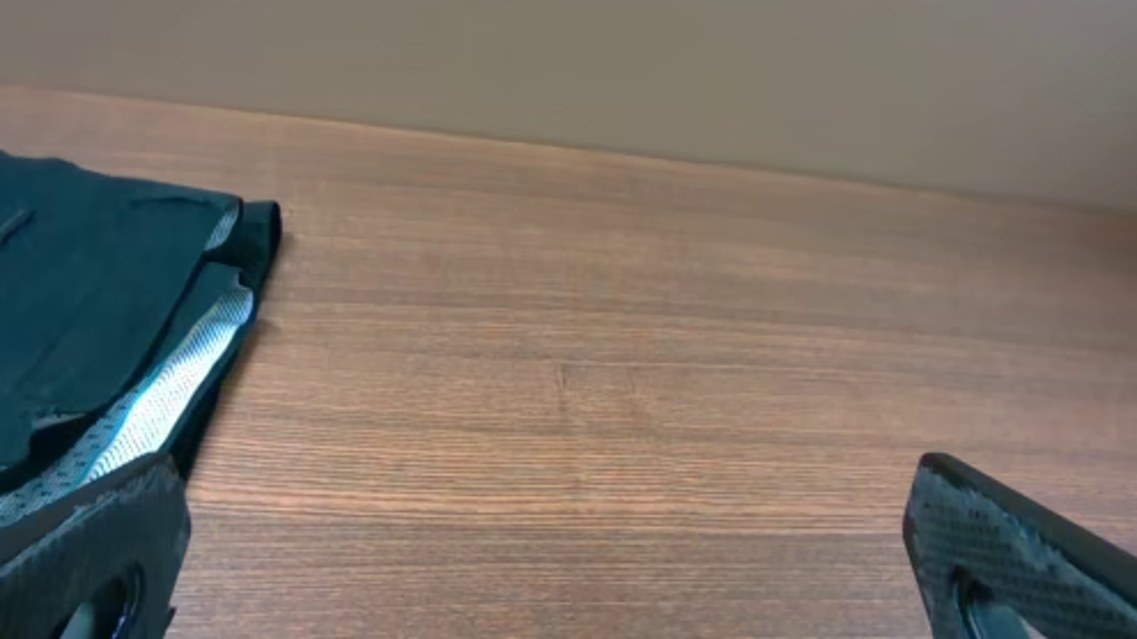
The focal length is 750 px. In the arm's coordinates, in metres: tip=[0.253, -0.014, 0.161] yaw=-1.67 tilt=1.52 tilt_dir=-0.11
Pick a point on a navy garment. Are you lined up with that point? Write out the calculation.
Navy garment: pixel (8, 267)
Going straight down, the gripper lands: below the image
Gap right in the image ≈ -0.221 m
Gap up in the image ≈ 0.210 m
Image right, in the arm's axes = (cos(yaw), sin(yaw)) = (cos(-1.67), sin(-1.67)) = (-0.099, -0.995)
Image up, in the arm's axes = (-sin(yaw), cos(yaw)) = (0.995, -0.099)
Move = gap right × image right + gap up × image up = -0.221 × (-0.099, -0.995) + 0.210 × (0.995, -0.099) = (0.231, 0.199) m
Goal = tip + move = (0.253, -0.014) + (0.231, 0.199) = (0.484, 0.185) m
Distance to move = √(0.231² + 0.199²) = 0.305 m
Lined up (within 0.02 m)? 0.305 ≥ 0.02, so no
